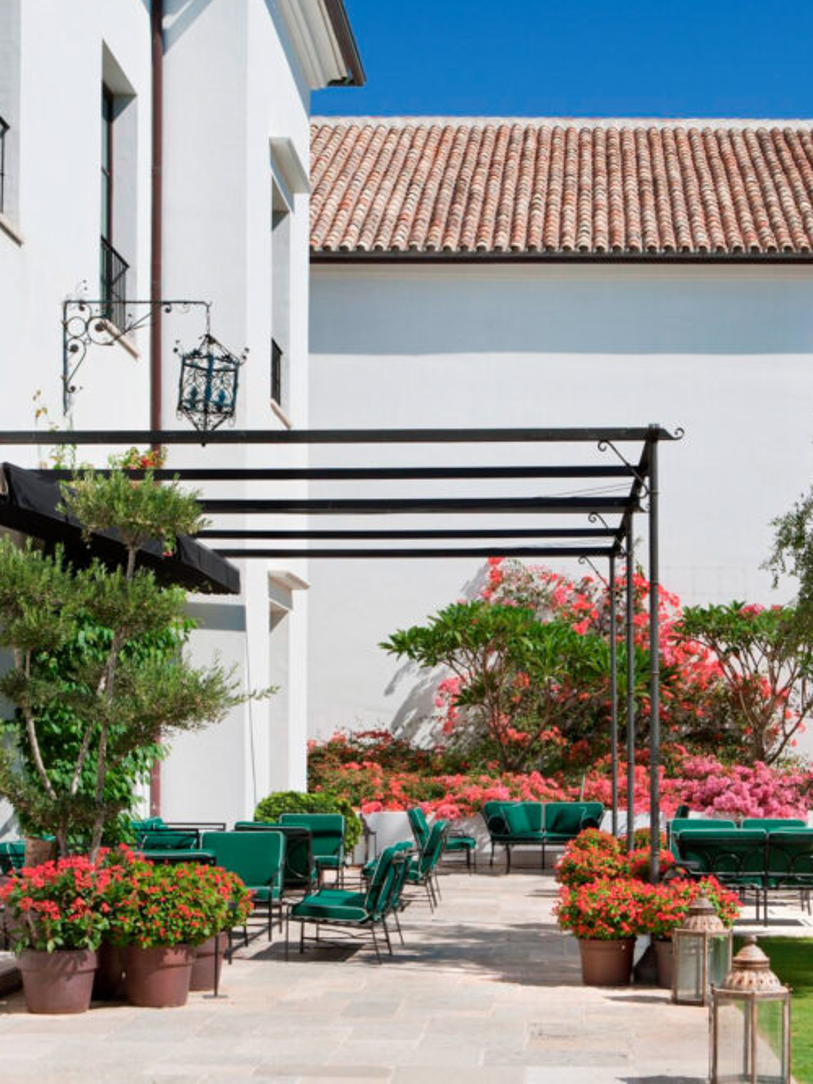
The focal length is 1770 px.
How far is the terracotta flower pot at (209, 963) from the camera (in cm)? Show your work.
Endpoints: (221, 933), (213, 994)
Actual span ~ 39.2 cm
Span in pixels = sqrt((221 - 213)**2 + (994 - 933)**2) = 62 px
Distance from the camera = focal length * actual span / span in pixels = 1770 * 39.2 / 62 = 1119.1 cm
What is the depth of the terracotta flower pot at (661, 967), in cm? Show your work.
Endpoints: (662, 938), (669, 991)
Actual span ~ 35.8 cm
Span in pixels = sqrt((669 - 662)**2 + (991 - 938)**2) = 53 px
Distance from the camera = focal length * actual span / span in pixels = 1770 * 35.8 / 53 = 1195.6 cm
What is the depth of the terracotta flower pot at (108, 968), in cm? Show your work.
Endpoints: (112, 944), (106, 1000)
Actual span ~ 33.7 cm
Span in pixels = sqrt((112 - 106)**2 + (1000 - 944)**2) = 56 px
Distance from the camera = focal length * actual span / span in pixels = 1770 * 33.7 / 56 = 1065.2 cm
